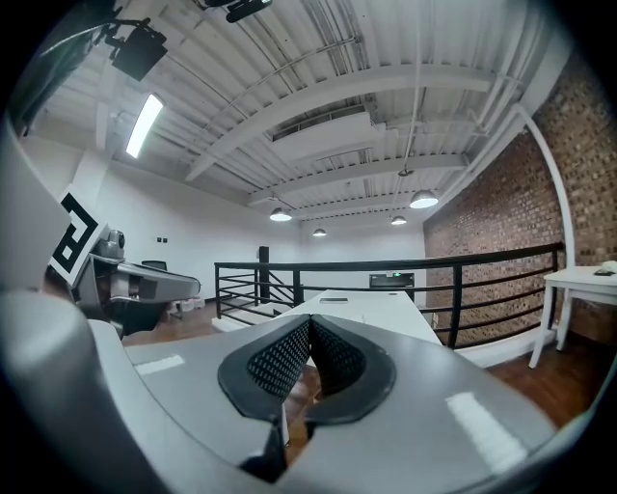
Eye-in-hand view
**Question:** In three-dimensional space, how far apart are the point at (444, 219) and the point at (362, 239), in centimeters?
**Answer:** 324.3 cm

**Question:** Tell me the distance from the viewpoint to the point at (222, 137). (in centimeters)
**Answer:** 187.5 cm

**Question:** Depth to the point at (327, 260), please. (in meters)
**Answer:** 6.511 m

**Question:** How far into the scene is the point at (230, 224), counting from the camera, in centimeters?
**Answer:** 376.9 cm

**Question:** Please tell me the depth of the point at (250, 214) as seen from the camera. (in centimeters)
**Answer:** 439.4 cm

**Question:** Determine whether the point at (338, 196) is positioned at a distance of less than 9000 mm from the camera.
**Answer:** yes

